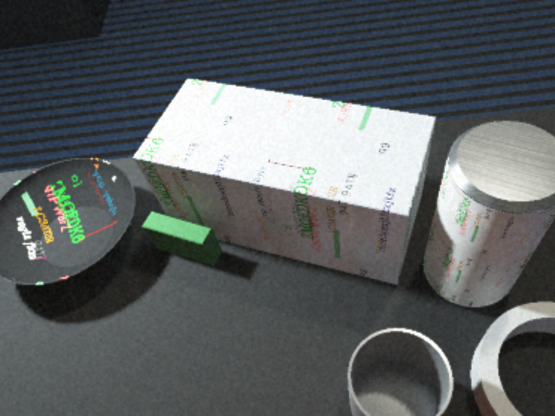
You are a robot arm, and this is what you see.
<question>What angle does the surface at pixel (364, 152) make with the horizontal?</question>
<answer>0 deg</answer>
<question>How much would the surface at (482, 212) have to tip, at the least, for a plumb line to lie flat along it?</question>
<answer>1 deg</answer>
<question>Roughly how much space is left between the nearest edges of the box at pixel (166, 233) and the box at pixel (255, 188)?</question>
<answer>0.007 m</answer>
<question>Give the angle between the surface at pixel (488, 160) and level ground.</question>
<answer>0 deg</answer>
